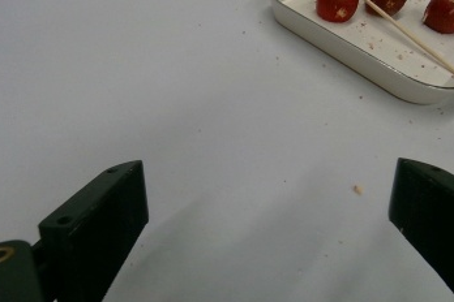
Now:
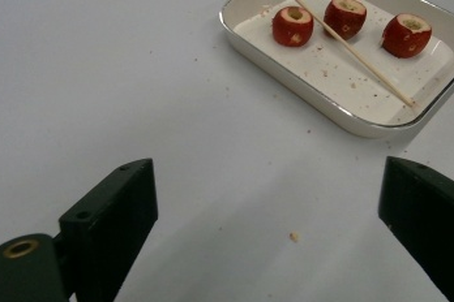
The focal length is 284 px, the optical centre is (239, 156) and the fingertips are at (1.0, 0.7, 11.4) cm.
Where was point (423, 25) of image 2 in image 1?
out of view
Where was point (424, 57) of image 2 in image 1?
out of view
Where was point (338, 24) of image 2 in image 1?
[381, 0]
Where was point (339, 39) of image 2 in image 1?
[384, 14]
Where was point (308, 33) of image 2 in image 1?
[354, 7]
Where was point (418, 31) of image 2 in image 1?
out of view
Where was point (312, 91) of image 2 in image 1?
[365, 56]
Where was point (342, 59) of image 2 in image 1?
[386, 33]
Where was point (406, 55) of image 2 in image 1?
[450, 30]
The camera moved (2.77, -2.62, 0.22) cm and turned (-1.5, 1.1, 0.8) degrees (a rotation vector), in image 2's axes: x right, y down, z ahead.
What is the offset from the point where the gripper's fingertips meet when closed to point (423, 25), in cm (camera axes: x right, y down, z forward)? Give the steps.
In image 1: out of view, so can't triangulate
Estimated depth ~ 19.8 cm
Right of the camera ~ 13.0 cm
Down from the camera ~ -9.3 cm
Offset = (right, down, depth) - fingertips = (13.0, -9.3, 19.8) - (1.0, 0.7, 11.4) = (12.0, -10.0, 8.4) cm
Would closing now pinch that exact spot? no
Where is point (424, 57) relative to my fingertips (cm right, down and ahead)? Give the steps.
In image 1: out of view, so can't triangulate
Estimated depth ~ 21.0 cm
Right of the camera ~ 13.9 cm
Down from the camera ~ -7.4 cm
Offset = (right, down, depth) - fingertips = (13.9, -7.4, 21.0) - (1.0, 0.7, 11.4) = (12.9, -8.1, 9.6) cm
Would closing now pinch that exact spot? no
